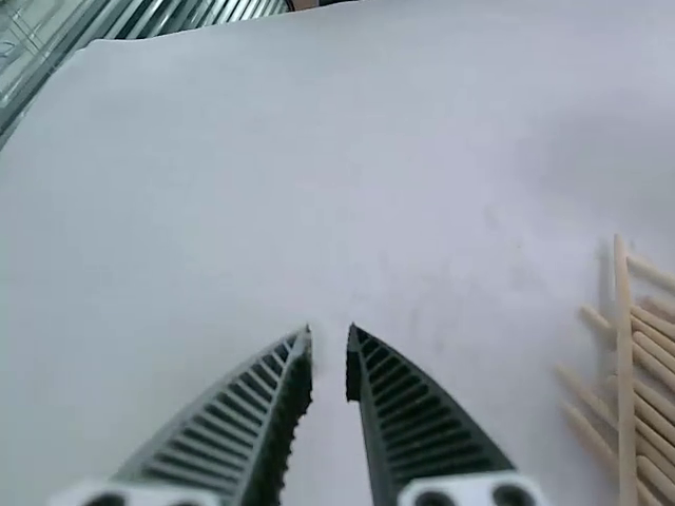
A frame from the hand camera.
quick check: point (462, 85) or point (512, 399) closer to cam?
Point (512, 399).
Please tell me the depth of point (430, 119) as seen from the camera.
296 mm.
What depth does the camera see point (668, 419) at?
179 mm.
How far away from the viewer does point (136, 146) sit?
367 mm.
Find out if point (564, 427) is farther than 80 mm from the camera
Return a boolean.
True
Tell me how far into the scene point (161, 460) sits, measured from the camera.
88 mm.
